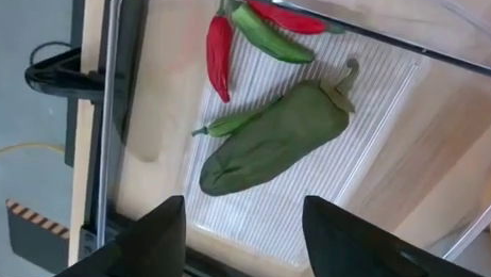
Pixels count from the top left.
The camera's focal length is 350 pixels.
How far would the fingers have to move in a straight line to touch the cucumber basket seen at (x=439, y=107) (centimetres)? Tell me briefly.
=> It's 16.4 cm.
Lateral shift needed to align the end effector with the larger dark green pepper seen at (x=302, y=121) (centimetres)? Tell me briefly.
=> About 4.1 cm to the right, I think.
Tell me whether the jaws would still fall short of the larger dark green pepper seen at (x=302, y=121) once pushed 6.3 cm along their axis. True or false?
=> true
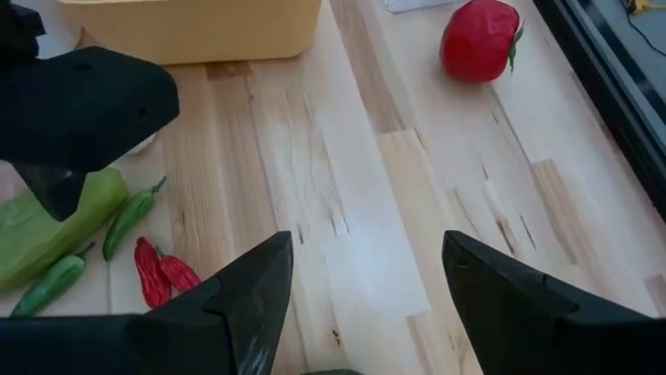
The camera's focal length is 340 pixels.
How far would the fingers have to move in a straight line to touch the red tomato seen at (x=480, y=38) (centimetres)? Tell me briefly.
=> It's 24.4 cm.
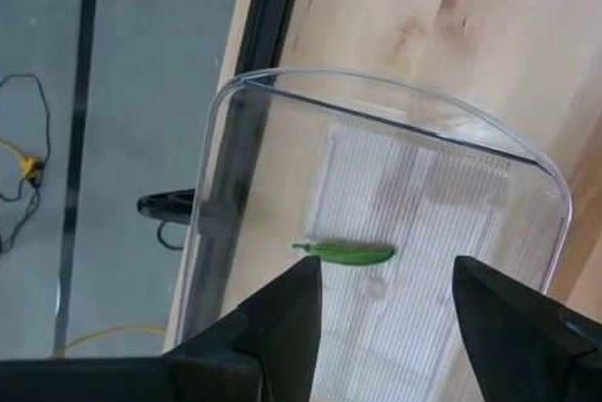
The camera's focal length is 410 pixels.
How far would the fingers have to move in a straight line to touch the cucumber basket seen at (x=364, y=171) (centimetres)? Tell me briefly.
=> It's 16.6 cm.
